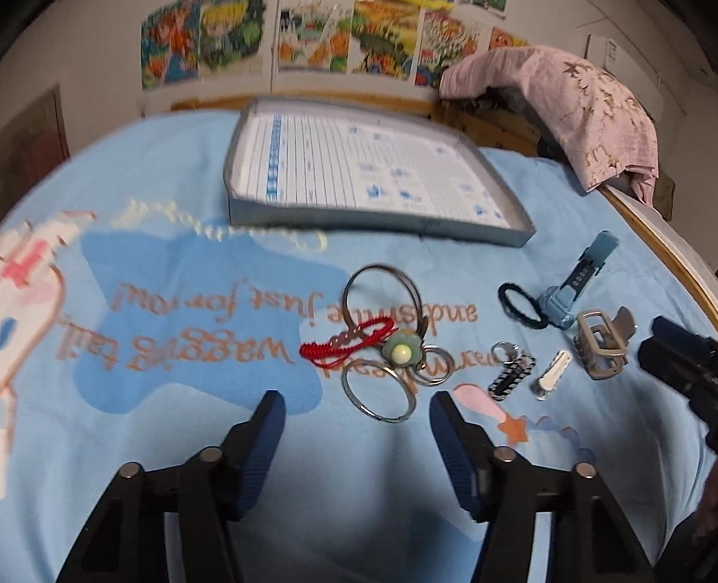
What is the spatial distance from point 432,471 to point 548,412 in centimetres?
10.4

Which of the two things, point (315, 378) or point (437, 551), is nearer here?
point (437, 551)

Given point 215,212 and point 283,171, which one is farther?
point 283,171

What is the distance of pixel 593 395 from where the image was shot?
170 mm

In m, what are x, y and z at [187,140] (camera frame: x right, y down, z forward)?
(-0.209, -0.193, 0.287)

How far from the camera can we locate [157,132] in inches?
11.70

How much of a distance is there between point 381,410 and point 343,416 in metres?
0.022

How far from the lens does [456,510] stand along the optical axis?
105 mm

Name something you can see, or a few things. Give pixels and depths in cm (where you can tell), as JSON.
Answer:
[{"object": "checkered clip", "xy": [512, 377], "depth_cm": 17.8}, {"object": "blue clip", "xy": [578, 281], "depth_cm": 21.7}, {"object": "white hair clip", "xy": [553, 370], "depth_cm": 18.5}, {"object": "shallow grey tray", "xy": [523, 235], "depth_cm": 31.5}, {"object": "green flower charm", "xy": [401, 353], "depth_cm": 17.3}, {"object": "pink blanket", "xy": [583, 108]}]

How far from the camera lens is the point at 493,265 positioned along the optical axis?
0.285m

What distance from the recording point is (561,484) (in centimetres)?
5.6

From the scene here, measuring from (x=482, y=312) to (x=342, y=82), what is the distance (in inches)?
44.87

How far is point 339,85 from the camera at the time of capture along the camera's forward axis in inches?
38.25

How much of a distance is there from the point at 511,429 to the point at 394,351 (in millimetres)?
89

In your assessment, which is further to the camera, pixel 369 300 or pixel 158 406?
pixel 369 300

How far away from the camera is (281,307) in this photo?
0.593 feet

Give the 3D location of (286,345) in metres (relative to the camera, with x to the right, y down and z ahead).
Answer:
(-0.040, 0.029, 0.158)

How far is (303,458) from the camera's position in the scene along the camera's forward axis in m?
0.113
